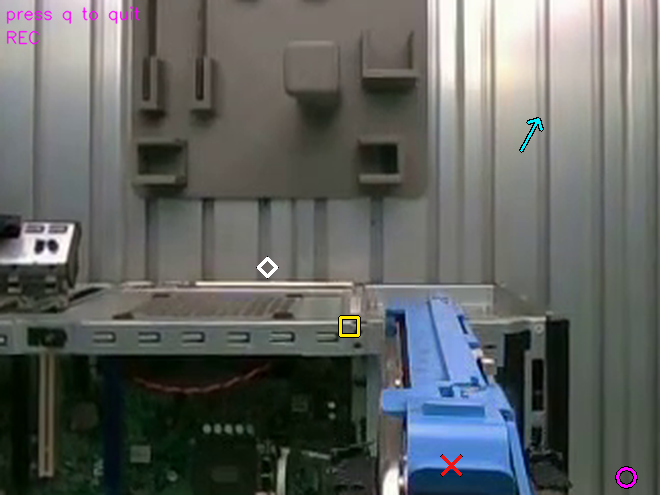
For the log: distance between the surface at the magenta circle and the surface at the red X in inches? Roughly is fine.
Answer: 20 in
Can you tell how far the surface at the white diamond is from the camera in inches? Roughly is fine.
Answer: 23 in
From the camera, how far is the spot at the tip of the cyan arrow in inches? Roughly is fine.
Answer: 22 in
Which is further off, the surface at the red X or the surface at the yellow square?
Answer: the surface at the yellow square
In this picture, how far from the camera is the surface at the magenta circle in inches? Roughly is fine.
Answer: 23 in
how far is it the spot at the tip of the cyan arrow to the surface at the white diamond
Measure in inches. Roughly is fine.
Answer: 9 in
